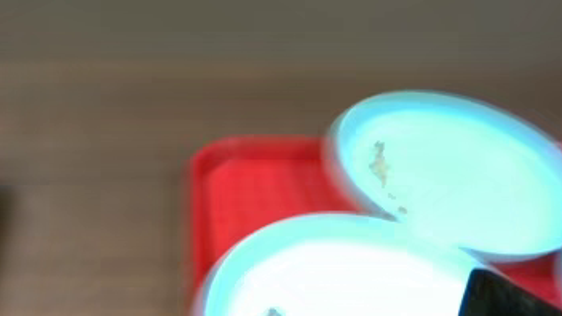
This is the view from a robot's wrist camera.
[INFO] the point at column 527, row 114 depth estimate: 22.8 in
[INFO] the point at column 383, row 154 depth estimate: 17.5 in
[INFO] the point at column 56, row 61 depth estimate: 22.0 in
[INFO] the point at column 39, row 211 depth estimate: 14.0 in
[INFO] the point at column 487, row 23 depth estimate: 25.8 in
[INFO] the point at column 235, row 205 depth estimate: 15.3 in
